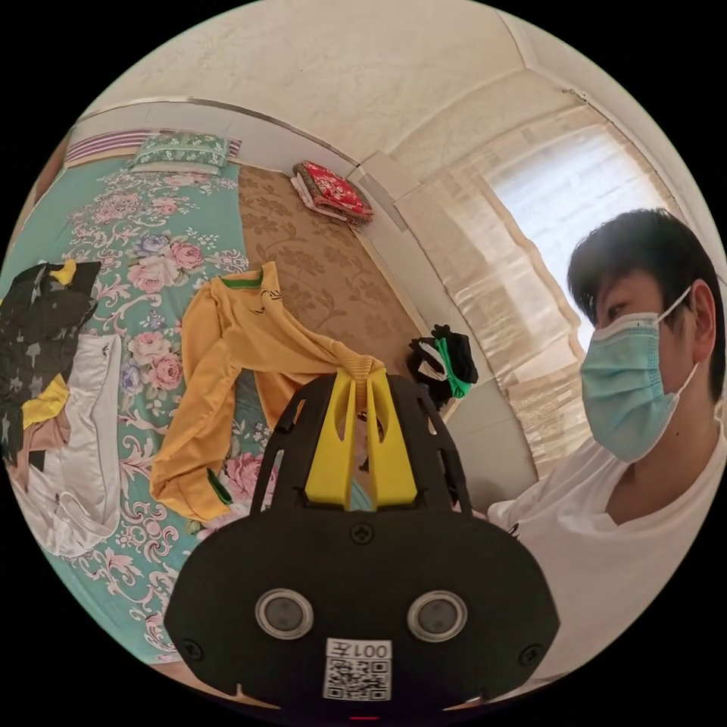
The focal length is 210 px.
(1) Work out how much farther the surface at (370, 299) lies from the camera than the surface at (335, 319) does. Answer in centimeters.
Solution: 24.8
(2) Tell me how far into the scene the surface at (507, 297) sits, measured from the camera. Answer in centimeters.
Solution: 109.0
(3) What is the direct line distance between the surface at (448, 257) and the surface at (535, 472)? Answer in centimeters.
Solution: 172.5
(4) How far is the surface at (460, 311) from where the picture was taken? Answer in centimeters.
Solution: 124.6
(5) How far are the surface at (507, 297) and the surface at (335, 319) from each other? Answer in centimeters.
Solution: 104.9
